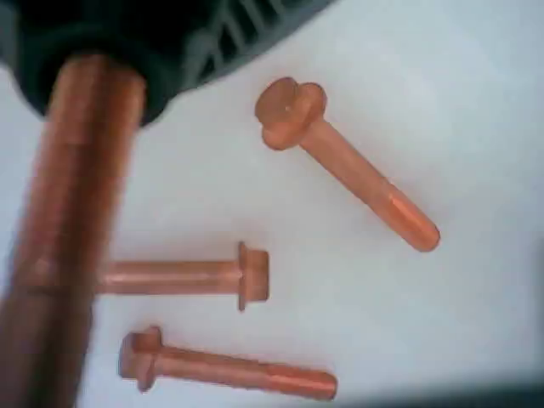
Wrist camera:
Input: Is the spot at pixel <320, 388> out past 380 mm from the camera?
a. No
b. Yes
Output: a
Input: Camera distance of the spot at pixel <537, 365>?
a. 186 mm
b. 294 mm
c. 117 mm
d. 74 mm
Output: a
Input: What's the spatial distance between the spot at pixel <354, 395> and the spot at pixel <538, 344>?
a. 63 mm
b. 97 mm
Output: b
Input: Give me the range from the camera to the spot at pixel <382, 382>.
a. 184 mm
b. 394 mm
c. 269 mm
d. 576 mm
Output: a
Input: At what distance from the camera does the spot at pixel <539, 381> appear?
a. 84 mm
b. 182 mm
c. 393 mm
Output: b
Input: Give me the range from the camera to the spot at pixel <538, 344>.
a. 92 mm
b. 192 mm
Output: b
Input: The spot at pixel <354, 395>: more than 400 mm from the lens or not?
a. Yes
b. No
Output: b
